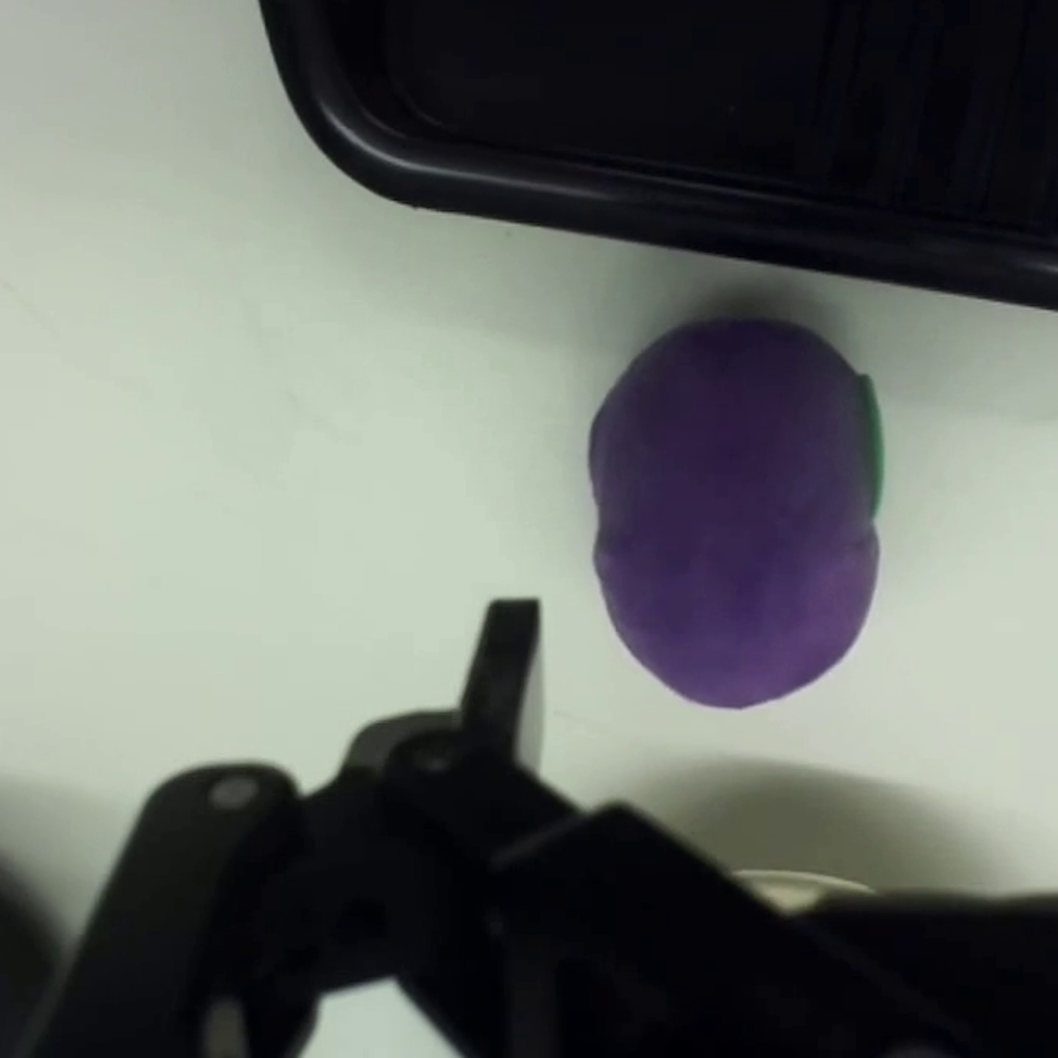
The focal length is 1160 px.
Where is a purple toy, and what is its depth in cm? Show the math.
Location: (731, 439)
Endpoints: (735, 321), (735, 706)
Span in the image = 706 - 321 = 385 px
Real span: about 7.9 cm
Depth = focal length * real span / span in the image = 1160 * 7.9 / 385 = 23.8 cm
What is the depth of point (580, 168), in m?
0.250
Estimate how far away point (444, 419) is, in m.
0.294
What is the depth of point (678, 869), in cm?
9.1
